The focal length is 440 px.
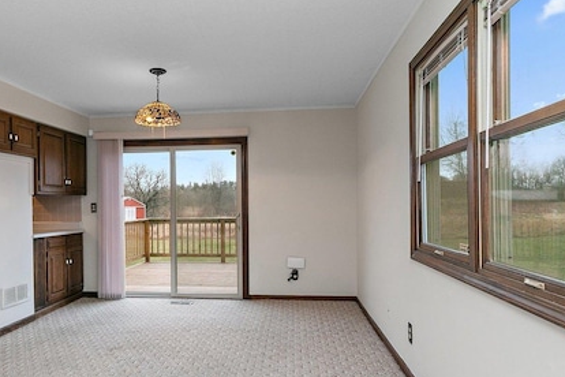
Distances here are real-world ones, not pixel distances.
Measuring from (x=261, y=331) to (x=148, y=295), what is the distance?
7.17 ft

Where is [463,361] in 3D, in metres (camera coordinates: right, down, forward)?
(0.85, 0.82, 2.14)

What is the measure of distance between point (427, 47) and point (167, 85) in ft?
8.85

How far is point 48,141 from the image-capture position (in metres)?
4.83

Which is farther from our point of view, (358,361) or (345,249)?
(345,249)

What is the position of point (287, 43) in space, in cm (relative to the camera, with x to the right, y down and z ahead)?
(3, -113, 341)

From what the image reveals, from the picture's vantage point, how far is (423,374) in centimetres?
275

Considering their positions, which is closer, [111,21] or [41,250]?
[111,21]

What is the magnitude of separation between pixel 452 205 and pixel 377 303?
2.05 m

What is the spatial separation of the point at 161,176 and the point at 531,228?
4831mm

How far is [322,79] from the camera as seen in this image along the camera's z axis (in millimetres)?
4466

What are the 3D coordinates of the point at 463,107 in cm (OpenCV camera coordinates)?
(90, -41, 228)

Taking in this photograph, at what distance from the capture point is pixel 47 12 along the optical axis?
269cm

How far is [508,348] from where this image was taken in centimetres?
170

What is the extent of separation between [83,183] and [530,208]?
5342mm

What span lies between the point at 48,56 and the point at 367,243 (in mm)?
3554

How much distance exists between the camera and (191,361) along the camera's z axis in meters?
3.34

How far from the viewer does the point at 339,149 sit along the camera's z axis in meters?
5.61

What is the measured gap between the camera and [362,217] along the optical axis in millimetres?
5145

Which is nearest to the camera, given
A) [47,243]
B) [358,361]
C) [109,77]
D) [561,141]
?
[561,141]

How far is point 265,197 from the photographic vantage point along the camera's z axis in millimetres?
5636

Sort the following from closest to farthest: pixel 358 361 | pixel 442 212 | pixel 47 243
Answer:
pixel 442 212 → pixel 358 361 → pixel 47 243

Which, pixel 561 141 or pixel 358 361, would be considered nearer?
pixel 561 141
